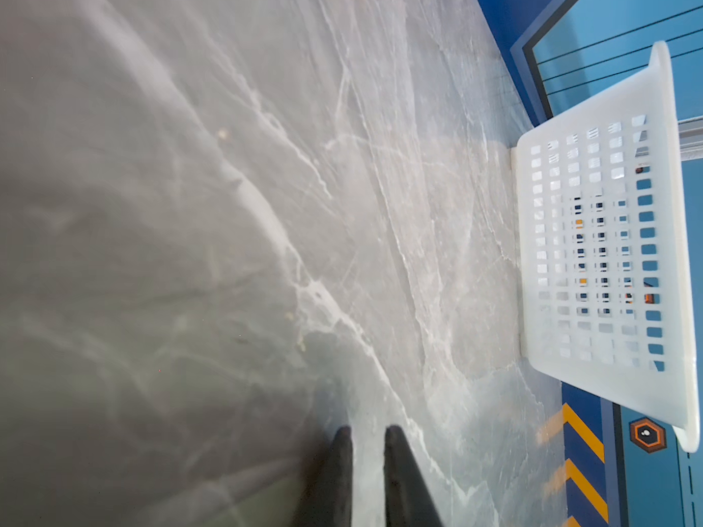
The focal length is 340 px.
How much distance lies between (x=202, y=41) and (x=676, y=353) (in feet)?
0.934

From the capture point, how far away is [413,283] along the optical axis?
0.460ft

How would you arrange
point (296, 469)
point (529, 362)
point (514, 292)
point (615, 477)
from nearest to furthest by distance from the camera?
point (296, 469) → point (514, 292) → point (529, 362) → point (615, 477)

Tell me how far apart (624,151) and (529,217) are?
0.078m

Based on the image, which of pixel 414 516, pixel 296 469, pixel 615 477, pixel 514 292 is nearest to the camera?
pixel 414 516

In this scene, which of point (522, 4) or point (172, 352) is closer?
point (172, 352)

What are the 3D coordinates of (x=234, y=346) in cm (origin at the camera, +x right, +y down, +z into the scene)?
(-2.5, 1.6, 7.5)

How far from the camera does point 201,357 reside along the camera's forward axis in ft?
0.227

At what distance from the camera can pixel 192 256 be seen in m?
0.068

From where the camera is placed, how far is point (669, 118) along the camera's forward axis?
203mm

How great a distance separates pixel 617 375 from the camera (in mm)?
236

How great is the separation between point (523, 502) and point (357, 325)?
275 millimetres

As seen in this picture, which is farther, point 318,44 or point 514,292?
point 514,292

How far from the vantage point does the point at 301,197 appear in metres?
0.092

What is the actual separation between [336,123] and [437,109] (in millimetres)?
87

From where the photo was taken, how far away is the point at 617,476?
0.519 meters

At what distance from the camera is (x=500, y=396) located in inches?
9.33

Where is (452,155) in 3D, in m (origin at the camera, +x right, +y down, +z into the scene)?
(0.056, -0.055, 0.183)

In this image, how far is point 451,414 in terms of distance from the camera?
0.168 meters

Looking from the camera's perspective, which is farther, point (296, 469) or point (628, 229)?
point (628, 229)

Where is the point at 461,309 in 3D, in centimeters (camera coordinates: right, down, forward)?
(6.0, 2.3, 18.3)

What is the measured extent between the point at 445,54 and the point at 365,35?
0.083m
